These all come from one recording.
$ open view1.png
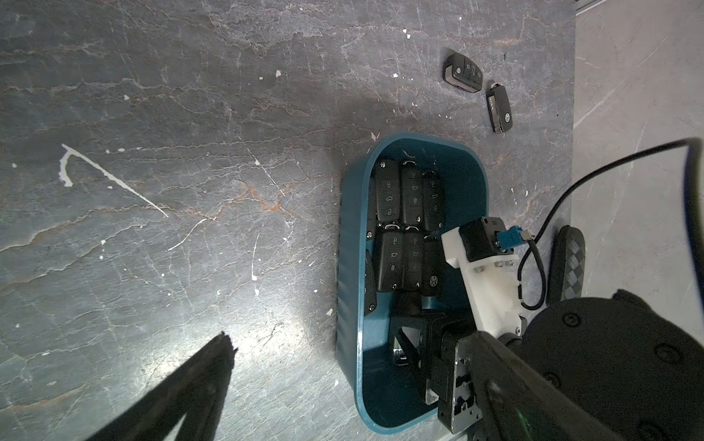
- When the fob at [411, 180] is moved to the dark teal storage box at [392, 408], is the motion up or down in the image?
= down
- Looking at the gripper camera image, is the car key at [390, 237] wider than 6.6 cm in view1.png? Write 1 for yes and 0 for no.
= 0
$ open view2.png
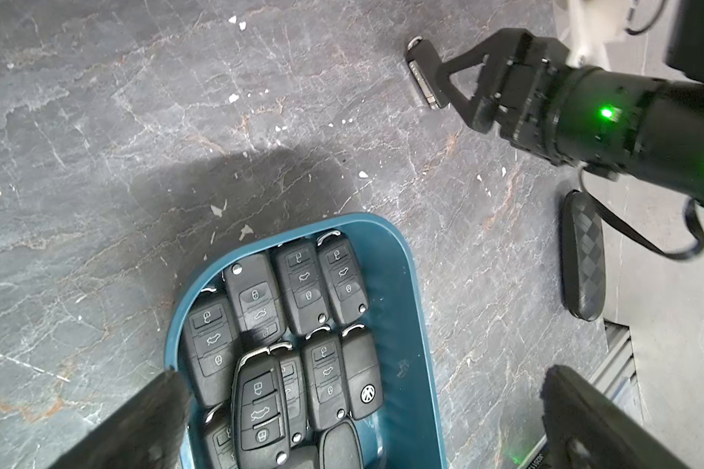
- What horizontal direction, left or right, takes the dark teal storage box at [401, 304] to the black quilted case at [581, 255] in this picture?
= right
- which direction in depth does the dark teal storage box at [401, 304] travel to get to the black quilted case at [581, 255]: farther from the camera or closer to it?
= farther
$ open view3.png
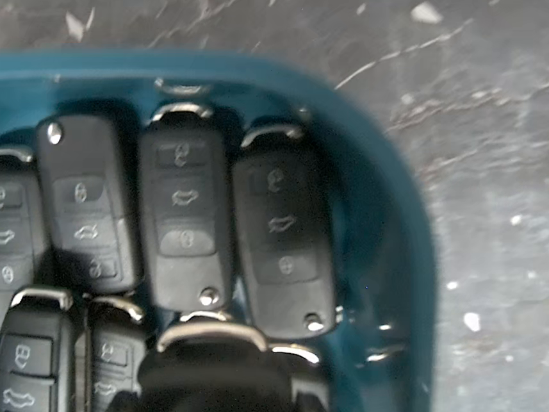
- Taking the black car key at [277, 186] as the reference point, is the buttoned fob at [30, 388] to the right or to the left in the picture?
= left
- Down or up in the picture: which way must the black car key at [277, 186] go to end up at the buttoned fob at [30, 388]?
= down
